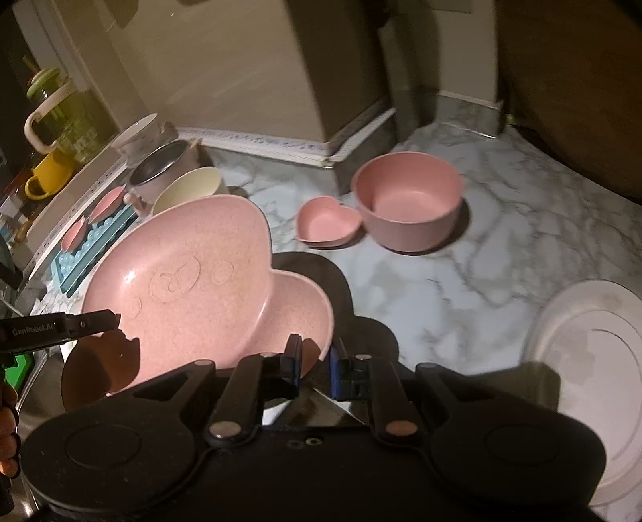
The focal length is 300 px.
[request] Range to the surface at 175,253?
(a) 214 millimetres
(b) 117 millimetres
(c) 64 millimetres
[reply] (a)
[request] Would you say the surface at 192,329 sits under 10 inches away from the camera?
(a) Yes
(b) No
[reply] (a)
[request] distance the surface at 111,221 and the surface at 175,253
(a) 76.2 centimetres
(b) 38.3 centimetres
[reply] (b)
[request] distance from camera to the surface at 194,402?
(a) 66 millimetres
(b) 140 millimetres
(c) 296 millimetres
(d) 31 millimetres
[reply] (a)
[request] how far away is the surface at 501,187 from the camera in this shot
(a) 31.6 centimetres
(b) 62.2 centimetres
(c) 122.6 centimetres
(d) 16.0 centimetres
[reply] (a)
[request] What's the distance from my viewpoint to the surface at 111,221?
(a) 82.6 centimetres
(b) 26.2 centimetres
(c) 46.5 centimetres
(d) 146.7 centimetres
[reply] (c)
